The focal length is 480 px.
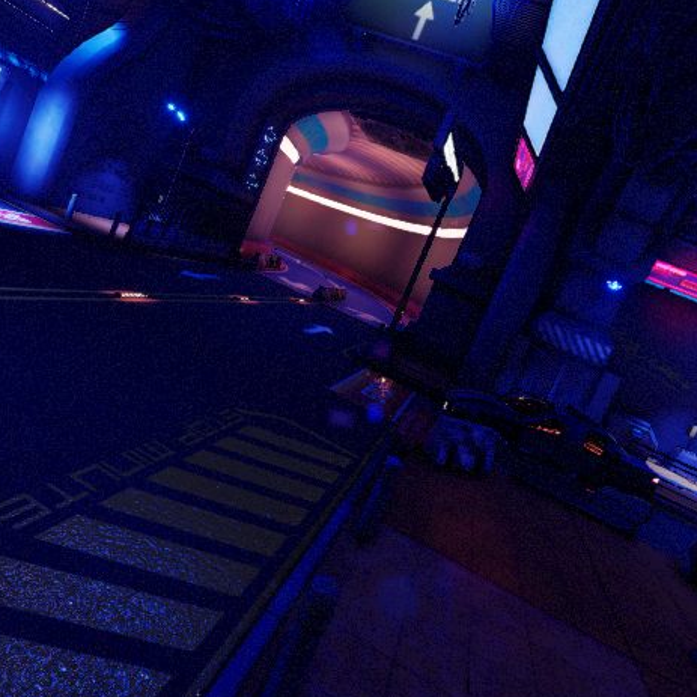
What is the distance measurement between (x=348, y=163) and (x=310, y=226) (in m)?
14.9

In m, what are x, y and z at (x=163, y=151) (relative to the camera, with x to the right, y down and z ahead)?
(-9.68, -10.39, 24.64)

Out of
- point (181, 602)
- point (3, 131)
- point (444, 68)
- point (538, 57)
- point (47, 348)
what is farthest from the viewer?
point (444, 68)

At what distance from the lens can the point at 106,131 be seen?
21045 mm

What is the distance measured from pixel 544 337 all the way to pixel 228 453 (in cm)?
1504

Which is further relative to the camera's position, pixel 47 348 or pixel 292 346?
pixel 292 346

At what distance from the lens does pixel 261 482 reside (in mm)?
6870

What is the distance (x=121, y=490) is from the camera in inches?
219

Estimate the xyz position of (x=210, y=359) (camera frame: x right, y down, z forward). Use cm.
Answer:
(-306, 19, 1082)

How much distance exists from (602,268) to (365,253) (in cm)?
4017

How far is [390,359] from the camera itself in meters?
17.4

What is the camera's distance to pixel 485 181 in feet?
76.2

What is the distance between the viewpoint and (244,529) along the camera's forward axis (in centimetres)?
578

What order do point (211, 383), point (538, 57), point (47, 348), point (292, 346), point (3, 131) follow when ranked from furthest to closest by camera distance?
point (3, 131)
point (292, 346)
point (538, 57)
point (211, 383)
point (47, 348)

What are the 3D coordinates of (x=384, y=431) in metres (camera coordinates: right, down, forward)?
(0.82, 1.80, 10.97)

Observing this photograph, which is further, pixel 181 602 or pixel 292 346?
pixel 292 346

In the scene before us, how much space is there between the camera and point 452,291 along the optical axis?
2126 centimetres

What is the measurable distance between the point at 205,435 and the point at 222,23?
19.6 meters

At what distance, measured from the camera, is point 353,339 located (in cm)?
2045

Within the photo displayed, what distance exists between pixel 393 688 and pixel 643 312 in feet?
68.9

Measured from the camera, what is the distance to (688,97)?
1482 centimetres

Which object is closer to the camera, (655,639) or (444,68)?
(655,639)

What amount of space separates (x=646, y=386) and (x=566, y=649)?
60.6 ft
